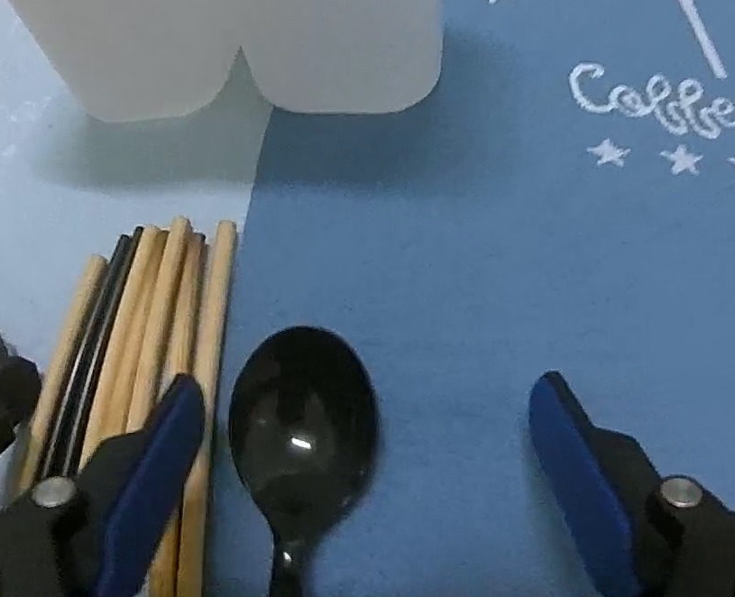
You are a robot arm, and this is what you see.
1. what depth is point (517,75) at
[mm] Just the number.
177
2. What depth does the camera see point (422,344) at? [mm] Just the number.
141
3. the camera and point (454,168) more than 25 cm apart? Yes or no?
no
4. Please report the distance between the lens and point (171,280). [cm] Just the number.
15.3
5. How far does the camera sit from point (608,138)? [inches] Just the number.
6.4
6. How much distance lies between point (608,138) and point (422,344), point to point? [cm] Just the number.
9.2
